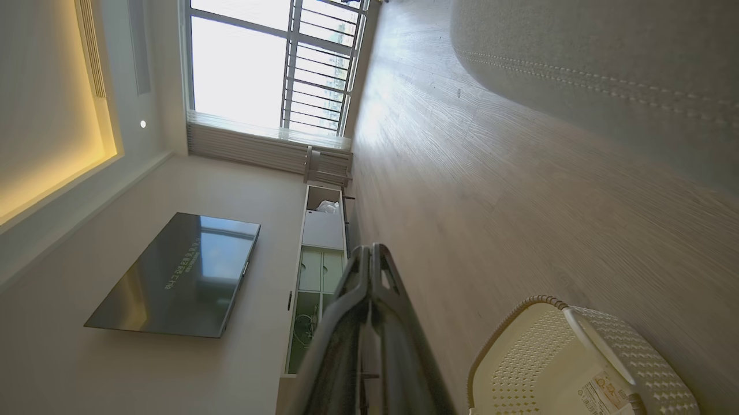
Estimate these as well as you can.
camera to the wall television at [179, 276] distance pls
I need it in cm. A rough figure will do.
187 centimeters or so.

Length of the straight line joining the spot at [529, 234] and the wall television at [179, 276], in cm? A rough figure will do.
Around 207 centimeters, point to point.

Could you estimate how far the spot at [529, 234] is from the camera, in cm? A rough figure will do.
It's roughly 63 centimeters from the lens.

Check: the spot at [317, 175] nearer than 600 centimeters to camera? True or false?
true

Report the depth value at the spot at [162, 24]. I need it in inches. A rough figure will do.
Roughly 109 inches from the viewpoint.

